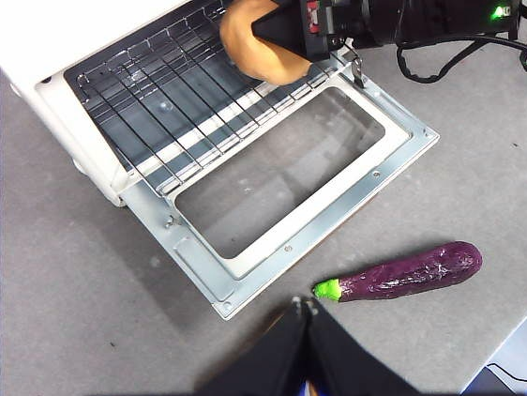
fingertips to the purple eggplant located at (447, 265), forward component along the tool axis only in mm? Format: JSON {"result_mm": 258}
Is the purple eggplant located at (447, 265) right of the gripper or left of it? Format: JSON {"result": "right"}
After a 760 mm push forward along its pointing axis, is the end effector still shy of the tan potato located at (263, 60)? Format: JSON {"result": false}
